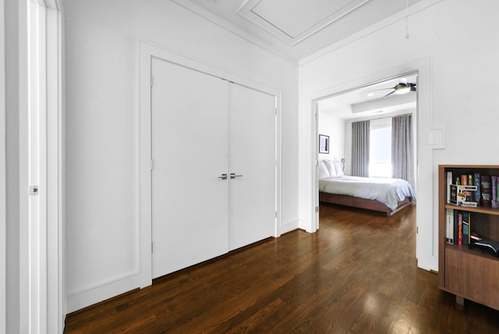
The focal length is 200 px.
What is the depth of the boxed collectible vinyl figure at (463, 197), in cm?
160.9
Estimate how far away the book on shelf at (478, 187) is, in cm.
161.8
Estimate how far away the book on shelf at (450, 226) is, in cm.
169.4
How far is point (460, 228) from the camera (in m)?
1.659
